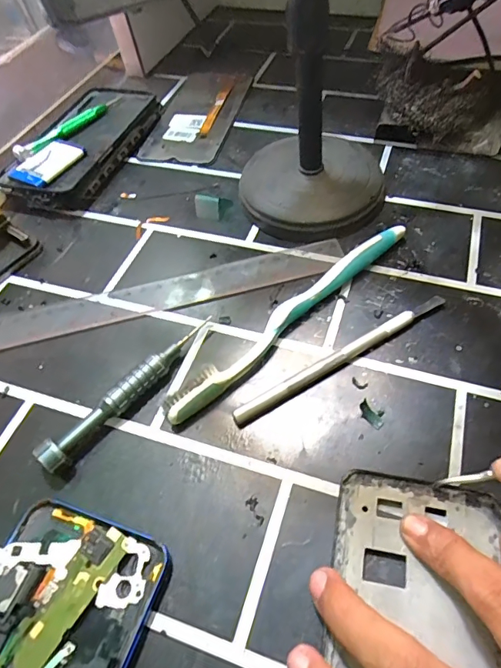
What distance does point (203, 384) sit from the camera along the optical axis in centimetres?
24.4

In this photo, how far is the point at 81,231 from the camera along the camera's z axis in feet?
1.129

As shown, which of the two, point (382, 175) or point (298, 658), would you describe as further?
point (382, 175)

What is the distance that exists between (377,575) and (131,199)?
11.76 inches

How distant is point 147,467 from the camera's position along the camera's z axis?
0.241 m

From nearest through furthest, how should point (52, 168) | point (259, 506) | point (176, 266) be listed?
point (259, 506)
point (176, 266)
point (52, 168)

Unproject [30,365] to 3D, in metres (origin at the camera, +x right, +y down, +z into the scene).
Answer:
(-0.128, 0.017, 0.282)

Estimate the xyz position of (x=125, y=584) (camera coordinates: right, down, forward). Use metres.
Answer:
(-0.052, 0.105, 0.208)

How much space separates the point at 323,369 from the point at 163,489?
100 mm

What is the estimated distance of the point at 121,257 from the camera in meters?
0.320

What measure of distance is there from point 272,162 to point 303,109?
0.057 meters

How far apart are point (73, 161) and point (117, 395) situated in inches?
8.37

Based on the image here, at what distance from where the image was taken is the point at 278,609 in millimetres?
197

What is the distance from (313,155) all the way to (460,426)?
201 millimetres

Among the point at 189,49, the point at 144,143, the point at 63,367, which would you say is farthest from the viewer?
the point at 189,49

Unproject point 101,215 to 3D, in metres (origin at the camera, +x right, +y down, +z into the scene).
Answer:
(-0.112, -0.092, 0.349)

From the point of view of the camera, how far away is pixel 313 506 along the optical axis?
21.7 centimetres

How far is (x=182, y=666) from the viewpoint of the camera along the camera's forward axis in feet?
0.633

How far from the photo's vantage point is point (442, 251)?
28.6cm

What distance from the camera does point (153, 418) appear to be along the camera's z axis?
0.251 meters

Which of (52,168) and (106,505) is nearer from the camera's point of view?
(106,505)

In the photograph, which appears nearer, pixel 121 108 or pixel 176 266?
pixel 176 266

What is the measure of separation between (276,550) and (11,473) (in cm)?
14.1
